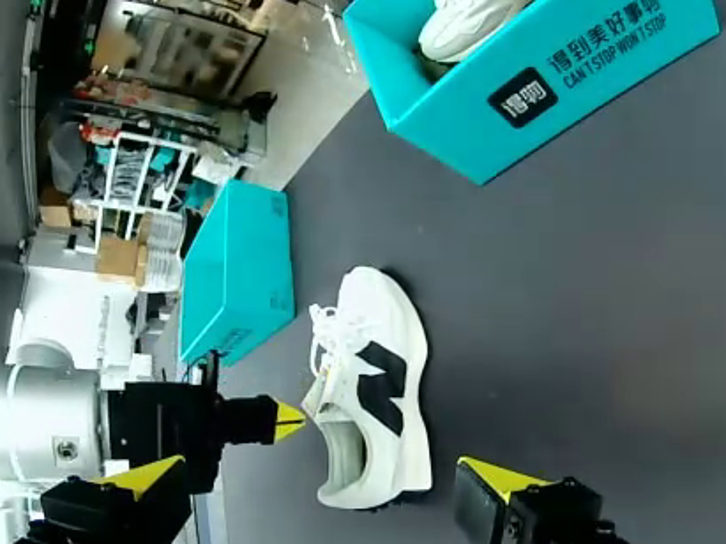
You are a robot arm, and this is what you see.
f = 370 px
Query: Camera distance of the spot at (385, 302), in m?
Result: 0.432 m
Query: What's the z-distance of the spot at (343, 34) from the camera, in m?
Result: 2.599 m
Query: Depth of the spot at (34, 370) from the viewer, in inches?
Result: 7.9 in
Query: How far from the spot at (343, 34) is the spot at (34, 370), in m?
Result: 3.147 m
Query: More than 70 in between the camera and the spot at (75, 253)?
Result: yes
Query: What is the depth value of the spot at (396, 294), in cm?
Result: 44.1 cm
